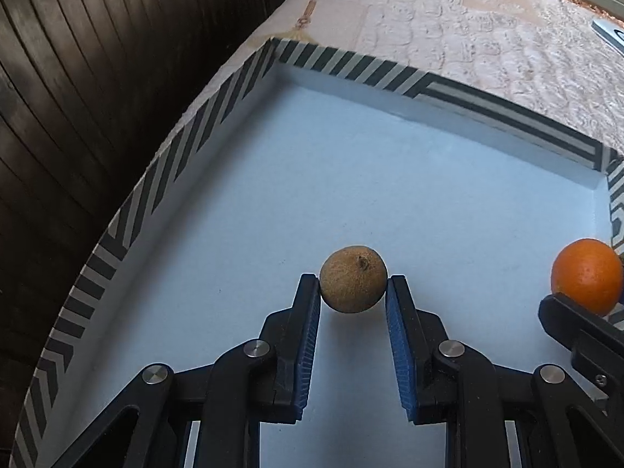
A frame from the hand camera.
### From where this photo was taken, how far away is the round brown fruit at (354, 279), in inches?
4.4 in

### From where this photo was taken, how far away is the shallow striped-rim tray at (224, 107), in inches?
6.5 in

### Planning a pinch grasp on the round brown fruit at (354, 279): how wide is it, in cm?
2.4 cm

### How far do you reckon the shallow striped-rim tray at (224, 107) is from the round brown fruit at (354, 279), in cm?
11.7 cm

